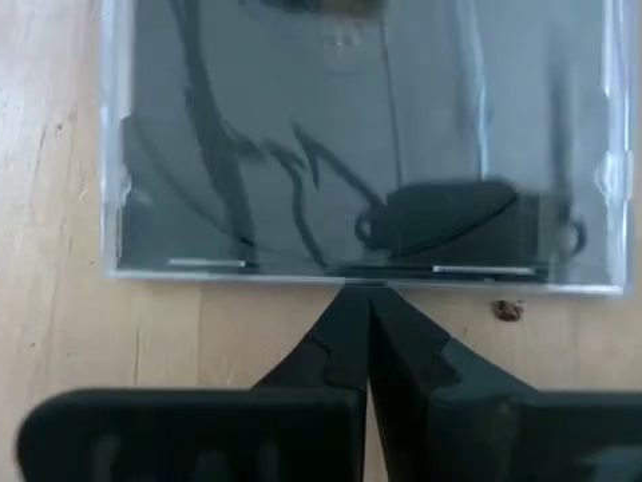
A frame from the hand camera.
For point 296,374 and point 134,117, which is farther from the camera? Tell me briefly. Point 134,117 is farther.
Depth reading at point 510,281? Tell me briefly. Maybe 100 mm.
Depth estimate for point 24,226, please. Tell me briefly. I'd estimate 131 mm.
Please determine how far apart point 234,221 and point 24,226 are. Tell me briefly. approx 70 mm
Let me check the distance from point 296,374 to point 183,364. Tell me briefly. Roughly 61 mm in a straight line.
